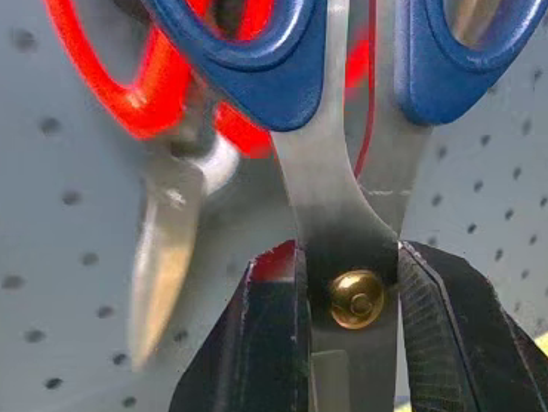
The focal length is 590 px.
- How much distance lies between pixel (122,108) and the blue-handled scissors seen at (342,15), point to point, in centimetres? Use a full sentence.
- Measured point to point, pixel (122,108) and the blue-handled scissors seen at (342,15) are 9 cm apart.
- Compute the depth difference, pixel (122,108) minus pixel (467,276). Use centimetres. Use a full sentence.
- Along the optical axis, pixel (122,108) is offset behind pixel (467,276) by 8 cm.
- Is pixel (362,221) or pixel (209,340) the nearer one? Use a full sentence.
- Out of pixel (362,221) and pixel (209,340), closest to the camera is pixel (209,340).
